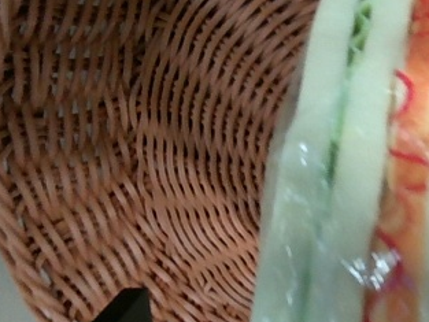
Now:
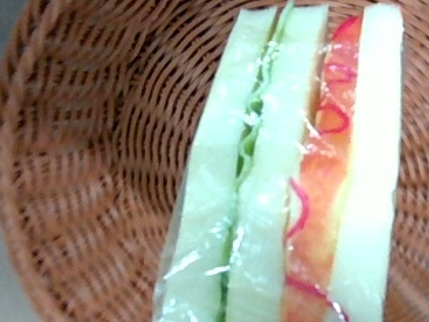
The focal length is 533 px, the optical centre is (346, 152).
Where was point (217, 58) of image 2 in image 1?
out of view
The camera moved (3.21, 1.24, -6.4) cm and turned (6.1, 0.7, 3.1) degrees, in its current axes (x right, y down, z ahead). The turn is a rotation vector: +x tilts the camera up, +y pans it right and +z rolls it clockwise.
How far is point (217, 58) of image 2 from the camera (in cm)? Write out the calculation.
Match in image 1: out of view, so can't triangulate
Estimated depth ~ 26.6 cm
